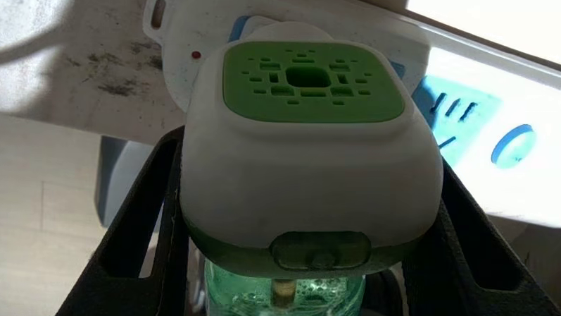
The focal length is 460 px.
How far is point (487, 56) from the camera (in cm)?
16.7
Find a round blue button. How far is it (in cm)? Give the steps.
Pixel: (512, 149)
Opposite edges: (496, 165), (532, 129)
Apparent span = √((532 − 496)² + (165 − 129)²) = 51 px
True span ≈ 2.0 cm
Depth = focal length × true span / apparent span = 460 × 2.0 / 51 = 18.0 cm
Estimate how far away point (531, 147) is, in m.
0.191
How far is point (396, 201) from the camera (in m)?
0.089
